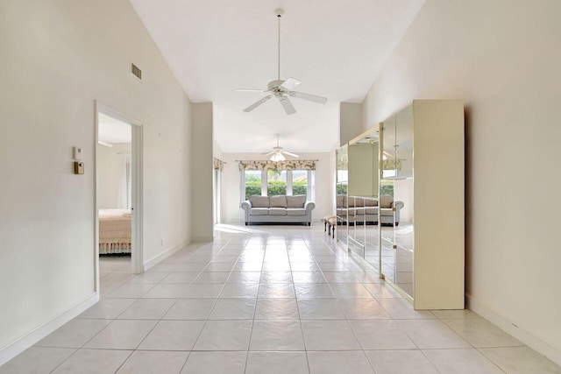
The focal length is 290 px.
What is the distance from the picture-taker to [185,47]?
13.8ft

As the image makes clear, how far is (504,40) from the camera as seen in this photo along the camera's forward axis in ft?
7.22

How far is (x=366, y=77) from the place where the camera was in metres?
5.05

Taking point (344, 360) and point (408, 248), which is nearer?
point (344, 360)

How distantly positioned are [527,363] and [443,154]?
5.30 feet

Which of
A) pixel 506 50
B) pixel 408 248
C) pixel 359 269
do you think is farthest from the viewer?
pixel 359 269

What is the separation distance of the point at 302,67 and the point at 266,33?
95 cm

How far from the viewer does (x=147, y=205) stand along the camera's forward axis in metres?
3.92

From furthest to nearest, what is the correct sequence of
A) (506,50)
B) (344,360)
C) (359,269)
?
1. (359,269)
2. (506,50)
3. (344,360)

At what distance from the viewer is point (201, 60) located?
4.49 m

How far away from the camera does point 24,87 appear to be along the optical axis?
2.00m

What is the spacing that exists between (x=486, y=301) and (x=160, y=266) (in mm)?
3768

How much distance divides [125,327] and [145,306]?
39 centimetres

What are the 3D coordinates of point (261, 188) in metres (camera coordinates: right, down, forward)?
(-0.64, 0.06, 9.95)

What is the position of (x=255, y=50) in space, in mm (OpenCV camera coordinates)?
(-363, -1987, 4227)

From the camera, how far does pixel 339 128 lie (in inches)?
235

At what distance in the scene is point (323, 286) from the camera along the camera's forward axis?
10.5 feet

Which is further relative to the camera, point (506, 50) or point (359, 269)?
point (359, 269)

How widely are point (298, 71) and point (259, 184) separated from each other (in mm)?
5597

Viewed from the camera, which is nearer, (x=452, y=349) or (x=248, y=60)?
(x=452, y=349)

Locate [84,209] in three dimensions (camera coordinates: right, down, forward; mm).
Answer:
(-1791, 208, 2660)

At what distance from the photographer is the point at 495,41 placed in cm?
229

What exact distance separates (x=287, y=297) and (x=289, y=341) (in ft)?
2.70
